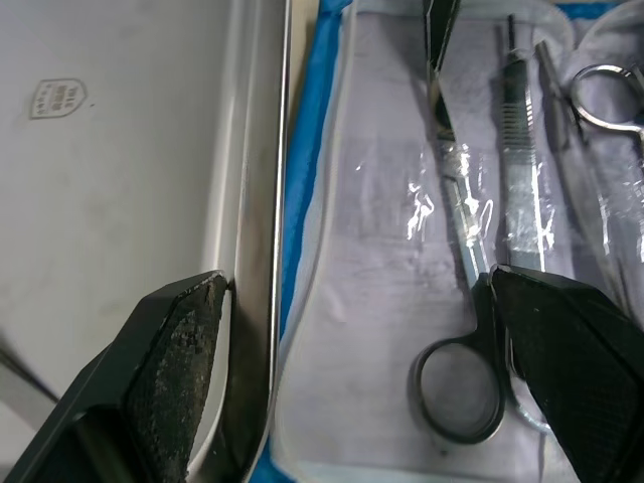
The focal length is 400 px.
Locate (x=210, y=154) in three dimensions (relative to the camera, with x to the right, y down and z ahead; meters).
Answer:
(-0.038, -0.029, 0.131)

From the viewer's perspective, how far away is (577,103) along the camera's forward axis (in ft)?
0.41

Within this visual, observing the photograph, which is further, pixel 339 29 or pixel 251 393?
pixel 339 29

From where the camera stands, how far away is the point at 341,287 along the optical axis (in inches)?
4.37

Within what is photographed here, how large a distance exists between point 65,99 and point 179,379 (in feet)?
0.46

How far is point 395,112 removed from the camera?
5.15 inches

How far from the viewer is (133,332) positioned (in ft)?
0.22

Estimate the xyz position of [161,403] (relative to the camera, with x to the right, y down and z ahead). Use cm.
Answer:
(-2.7, 2.6, 6.4)

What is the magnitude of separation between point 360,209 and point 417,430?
61 mm

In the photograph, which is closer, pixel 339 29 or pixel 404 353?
pixel 404 353

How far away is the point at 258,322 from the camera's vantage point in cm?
9.3

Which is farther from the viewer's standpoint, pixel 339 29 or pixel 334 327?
pixel 339 29

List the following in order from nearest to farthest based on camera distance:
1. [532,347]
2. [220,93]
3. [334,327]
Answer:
[532,347] < [334,327] < [220,93]

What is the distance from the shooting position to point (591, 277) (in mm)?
108

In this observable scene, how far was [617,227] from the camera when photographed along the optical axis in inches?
4.28

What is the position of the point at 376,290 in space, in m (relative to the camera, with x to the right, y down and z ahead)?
(0.015, 0.013, 0.110)

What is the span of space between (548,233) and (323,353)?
73 millimetres

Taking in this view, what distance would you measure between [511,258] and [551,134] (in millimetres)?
45

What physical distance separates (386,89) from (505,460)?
114 millimetres

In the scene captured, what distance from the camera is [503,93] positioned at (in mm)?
132

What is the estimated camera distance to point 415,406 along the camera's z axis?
98 mm

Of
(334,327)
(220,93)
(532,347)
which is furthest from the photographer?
(220,93)

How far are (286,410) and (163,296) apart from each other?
0.150 ft
